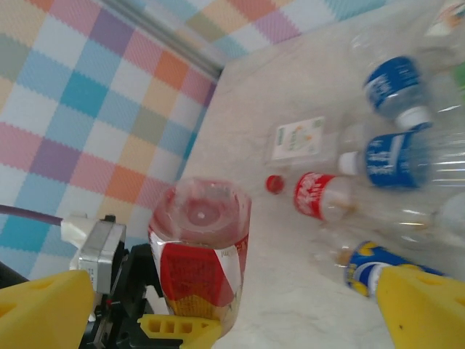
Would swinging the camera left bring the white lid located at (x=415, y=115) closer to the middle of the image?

no

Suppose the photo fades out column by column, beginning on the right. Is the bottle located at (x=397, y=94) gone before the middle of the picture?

yes

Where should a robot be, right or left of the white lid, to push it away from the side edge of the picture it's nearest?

right

